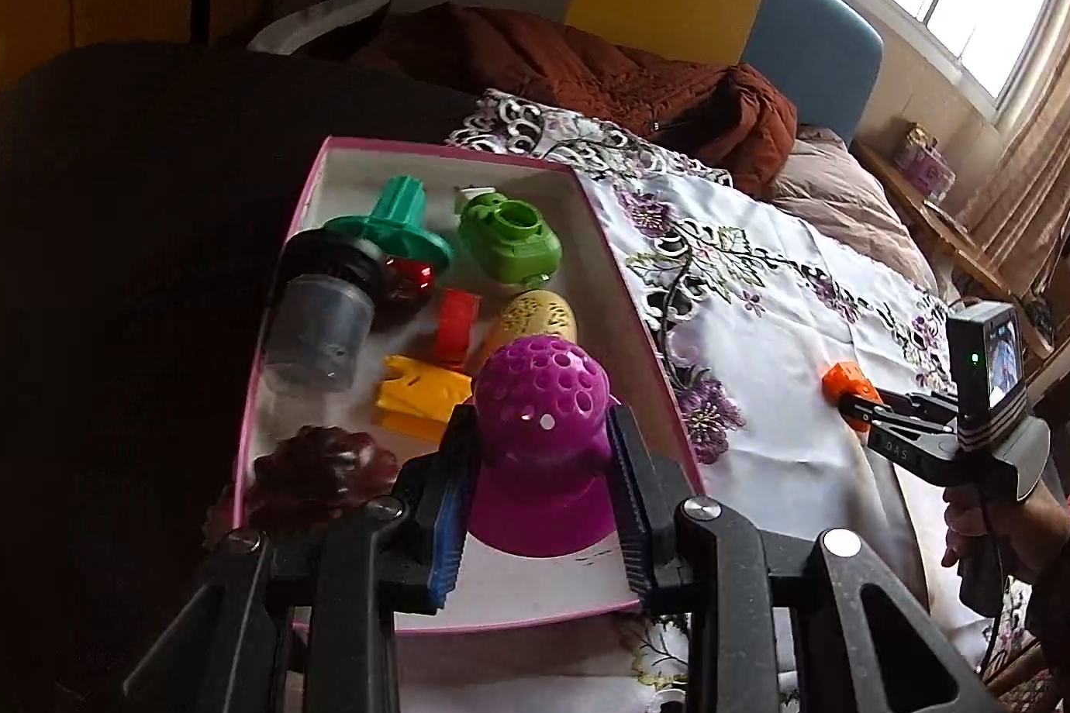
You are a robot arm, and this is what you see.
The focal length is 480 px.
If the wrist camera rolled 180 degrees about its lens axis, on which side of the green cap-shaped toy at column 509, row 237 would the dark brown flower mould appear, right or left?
right
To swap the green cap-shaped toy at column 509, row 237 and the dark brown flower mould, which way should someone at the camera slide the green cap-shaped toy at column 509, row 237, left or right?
left
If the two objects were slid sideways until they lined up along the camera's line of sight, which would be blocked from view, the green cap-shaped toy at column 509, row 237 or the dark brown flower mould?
the green cap-shaped toy
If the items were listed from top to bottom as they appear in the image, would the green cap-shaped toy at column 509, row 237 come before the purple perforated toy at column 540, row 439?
yes
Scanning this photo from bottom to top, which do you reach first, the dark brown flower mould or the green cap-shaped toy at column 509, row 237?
the dark brown flower mould
